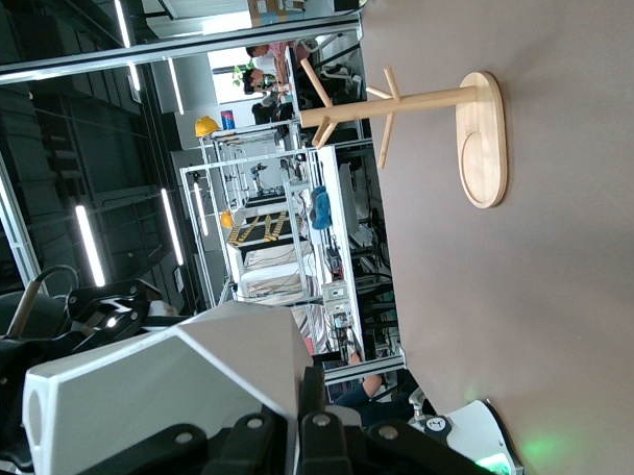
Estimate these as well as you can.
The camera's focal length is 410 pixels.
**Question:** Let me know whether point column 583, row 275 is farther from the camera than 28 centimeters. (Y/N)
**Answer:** Y.

